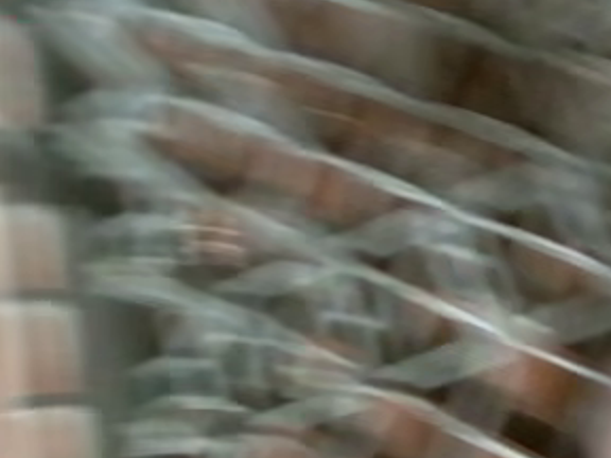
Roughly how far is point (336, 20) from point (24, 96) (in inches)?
5.72

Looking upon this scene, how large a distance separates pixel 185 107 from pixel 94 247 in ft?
0.281

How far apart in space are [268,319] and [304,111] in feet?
0.317

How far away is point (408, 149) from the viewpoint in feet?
0.982

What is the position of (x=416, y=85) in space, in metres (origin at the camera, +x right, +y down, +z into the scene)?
(0.050, -0.064, 0.305)

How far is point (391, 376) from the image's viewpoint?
0.931ft

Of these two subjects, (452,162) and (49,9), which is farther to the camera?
(49,9)

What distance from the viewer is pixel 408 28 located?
0.311 meters

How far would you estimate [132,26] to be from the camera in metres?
0.352

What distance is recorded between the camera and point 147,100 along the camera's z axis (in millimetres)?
340

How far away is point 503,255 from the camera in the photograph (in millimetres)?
279

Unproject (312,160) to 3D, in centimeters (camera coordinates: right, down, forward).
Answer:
(0.3, -3.2, 31.2)

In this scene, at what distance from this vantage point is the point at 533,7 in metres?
0.294

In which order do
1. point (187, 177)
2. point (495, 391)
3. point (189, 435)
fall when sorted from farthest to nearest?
point (187, 177), point (189, 435), point (495, 391)

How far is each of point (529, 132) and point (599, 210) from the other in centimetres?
4.2

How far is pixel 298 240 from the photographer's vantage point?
304 mm

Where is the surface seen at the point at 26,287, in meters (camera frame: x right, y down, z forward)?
(-0.099, 0.021, 0.246)

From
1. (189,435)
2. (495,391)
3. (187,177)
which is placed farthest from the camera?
(187,177)

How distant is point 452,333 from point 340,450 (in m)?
0.066

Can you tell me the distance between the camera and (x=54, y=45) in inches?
12.79

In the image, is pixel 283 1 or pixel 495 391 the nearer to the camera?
pixel 495 391

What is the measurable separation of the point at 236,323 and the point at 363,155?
0.092 m

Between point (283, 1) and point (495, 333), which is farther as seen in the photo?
point (283, 1)
